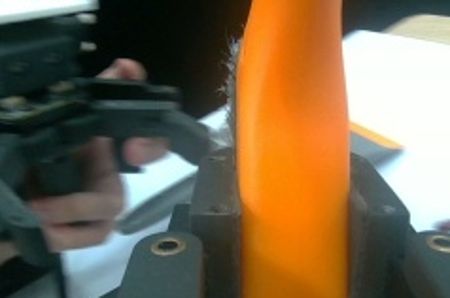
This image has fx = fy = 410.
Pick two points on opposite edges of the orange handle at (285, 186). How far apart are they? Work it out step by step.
True span ≈ 2.1 cm
Edges: (241, 186), (348, 186)
Apparent span = 348 - 241 = 107 px
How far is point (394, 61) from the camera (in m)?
0.501
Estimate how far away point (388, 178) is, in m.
0.347
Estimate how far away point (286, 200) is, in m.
0.078
